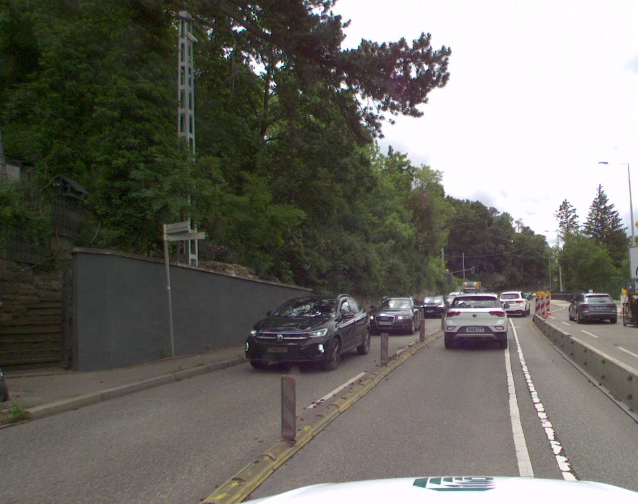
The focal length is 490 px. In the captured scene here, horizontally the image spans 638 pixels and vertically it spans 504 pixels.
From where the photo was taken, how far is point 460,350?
1253 cm

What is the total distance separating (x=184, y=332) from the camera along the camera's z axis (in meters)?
12.3

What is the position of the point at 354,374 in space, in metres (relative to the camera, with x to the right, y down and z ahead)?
(0.72, 2.31, 9.43)

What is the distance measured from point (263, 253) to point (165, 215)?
10104 mm

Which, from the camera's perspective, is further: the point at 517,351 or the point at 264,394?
the point at 517,351

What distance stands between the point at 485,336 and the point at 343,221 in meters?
19.7

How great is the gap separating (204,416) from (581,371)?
648cm

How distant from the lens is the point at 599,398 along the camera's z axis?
241 inches

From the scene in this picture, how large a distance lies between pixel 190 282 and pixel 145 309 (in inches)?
67.1

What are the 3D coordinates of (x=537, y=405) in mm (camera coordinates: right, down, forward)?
(2943, 2056, 6062)

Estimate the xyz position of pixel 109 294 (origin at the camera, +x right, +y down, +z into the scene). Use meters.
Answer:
(-3.74, 0.83, 10.59)

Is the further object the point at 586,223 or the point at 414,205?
the point at 586,223

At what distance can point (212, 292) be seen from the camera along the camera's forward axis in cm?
1368

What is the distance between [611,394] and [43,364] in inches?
412

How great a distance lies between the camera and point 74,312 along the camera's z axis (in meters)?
10.4

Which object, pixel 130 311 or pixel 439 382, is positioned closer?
pixel 439 382

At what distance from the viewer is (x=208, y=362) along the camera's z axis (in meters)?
10.8

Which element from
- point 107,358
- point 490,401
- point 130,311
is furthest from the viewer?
point 130,311

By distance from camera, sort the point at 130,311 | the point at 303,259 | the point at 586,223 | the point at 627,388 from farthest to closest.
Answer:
the point at 586,223 > the point at 303,259 > the point at 130,311 > the point at 627,388

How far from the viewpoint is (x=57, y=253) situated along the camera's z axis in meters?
14.0

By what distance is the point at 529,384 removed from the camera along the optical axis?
7.52 metres

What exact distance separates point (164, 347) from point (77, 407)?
395 cm

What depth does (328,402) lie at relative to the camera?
7066mm
